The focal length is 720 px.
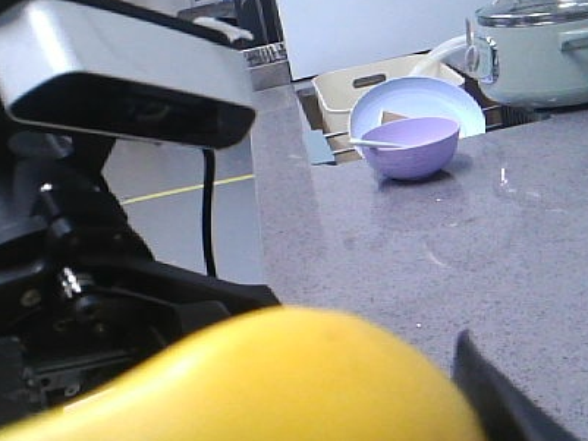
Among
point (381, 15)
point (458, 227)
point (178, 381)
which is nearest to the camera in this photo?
point (178, 381)

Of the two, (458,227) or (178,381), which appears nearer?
(178,381)

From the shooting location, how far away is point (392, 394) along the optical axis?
7.1cm

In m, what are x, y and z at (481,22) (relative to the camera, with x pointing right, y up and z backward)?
(0.276, 0.291, -1.065)

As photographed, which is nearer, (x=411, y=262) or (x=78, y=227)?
(x=78, y=227)

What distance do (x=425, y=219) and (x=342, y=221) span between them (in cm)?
9.8

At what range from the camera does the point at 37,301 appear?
181mm

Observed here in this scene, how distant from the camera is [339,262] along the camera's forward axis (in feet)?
2.408

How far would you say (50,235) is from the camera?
0.180m

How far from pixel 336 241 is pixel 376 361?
2.329 feet

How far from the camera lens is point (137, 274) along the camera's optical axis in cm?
19.5

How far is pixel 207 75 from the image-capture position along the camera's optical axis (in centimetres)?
19.5

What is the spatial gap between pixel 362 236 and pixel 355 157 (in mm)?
268

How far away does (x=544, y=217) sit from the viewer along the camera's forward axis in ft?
2.395

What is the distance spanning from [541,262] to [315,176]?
1.304ft

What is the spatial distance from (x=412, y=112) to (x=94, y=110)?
993mm

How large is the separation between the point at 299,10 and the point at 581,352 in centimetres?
116.1

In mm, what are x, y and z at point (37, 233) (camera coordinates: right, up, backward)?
(-63, -3, -179)

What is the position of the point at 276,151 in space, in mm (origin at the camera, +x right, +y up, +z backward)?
(-27, 107, -1123)

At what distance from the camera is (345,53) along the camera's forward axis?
1549mm

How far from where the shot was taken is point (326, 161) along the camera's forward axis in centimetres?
102.2

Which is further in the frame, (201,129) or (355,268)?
(355,268)

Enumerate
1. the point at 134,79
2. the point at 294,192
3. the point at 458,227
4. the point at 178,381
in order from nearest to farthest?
the point at 178,381
the point at 134,79
the point at 458,227
the point at 294,192
